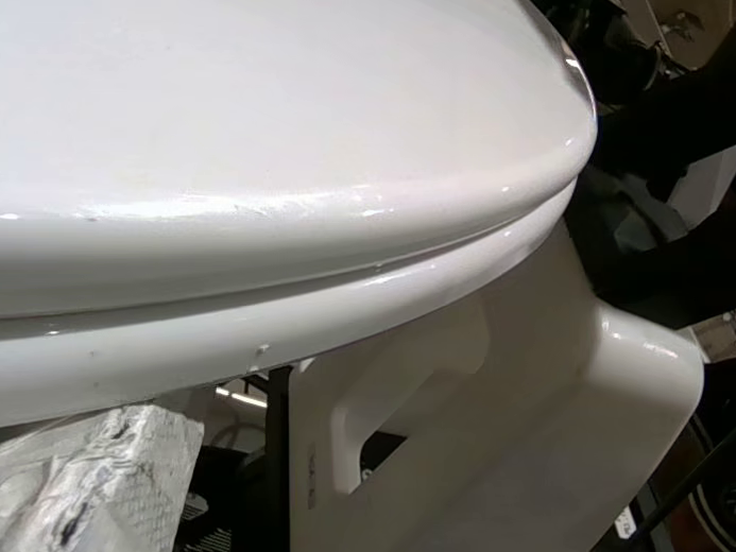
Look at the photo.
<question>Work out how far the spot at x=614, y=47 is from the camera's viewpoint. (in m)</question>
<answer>0.519 m.</answer>
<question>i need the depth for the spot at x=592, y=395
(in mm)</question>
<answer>235 mm.</answer>
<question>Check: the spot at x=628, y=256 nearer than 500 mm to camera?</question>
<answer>Yes.</answer>
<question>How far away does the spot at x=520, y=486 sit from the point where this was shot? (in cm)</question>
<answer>26.8 cm.</answer>
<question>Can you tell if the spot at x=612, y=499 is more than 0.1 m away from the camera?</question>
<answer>Yes.</answer>
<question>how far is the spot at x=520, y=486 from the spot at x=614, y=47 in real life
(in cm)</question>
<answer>38.7 cm.</answer>
